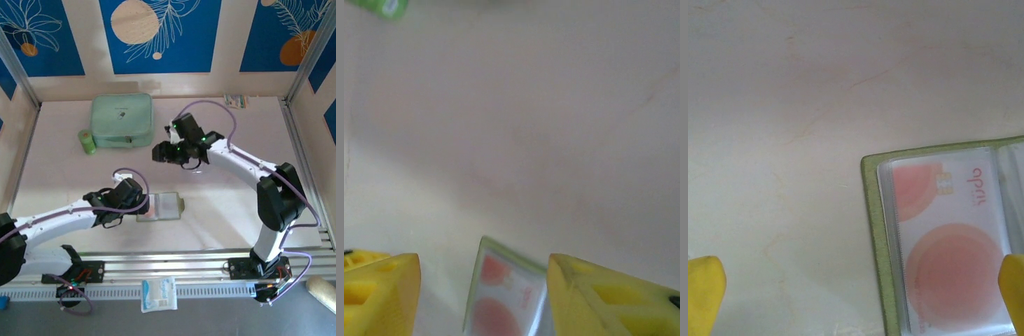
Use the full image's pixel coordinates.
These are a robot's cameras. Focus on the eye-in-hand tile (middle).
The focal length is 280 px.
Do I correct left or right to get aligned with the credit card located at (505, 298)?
right
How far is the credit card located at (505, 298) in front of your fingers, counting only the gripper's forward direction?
3.4 inches
